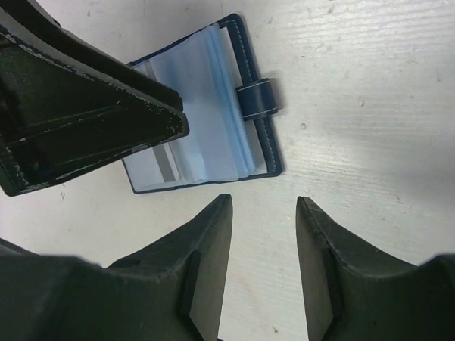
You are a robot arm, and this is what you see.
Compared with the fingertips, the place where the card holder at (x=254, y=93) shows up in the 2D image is higher.
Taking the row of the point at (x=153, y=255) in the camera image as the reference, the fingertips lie above it.
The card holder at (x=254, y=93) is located 7 centimeters from the end effector's fingertips.
